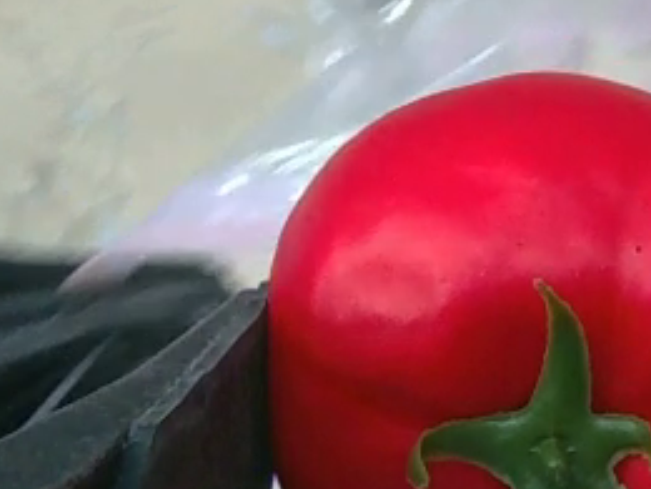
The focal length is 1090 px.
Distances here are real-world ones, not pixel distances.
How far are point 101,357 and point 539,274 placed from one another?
119mm

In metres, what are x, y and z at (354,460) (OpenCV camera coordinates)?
(0.004, 0.025, 0.133)

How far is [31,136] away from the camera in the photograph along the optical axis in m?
0.568

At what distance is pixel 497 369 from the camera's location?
0.124 metres

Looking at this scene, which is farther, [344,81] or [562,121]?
[344,81]

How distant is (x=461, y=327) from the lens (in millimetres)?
124

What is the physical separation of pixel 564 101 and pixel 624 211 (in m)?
0.018

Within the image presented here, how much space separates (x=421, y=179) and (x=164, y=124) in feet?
1.339

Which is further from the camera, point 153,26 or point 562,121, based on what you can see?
point 153,26

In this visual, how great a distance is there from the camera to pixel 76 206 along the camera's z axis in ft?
1.800

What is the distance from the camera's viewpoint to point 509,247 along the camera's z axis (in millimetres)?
123

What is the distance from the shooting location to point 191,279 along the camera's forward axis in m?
0.244

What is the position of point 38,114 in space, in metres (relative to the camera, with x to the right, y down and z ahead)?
(-0.134, -0.064, 0.566)

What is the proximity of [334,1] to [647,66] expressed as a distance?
0.432ft

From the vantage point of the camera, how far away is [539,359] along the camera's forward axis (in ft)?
0.403

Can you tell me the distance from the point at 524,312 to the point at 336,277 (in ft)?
0.074

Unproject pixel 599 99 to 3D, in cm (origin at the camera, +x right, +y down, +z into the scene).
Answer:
(3.4, -1.8, 13.3)

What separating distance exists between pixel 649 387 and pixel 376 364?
31mm

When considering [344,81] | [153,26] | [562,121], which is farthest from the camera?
[153,26]

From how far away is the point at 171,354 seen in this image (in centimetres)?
13.0

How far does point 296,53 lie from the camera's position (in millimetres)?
491

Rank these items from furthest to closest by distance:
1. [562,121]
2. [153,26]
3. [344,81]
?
[153,26]
[344,81]
[562,121]
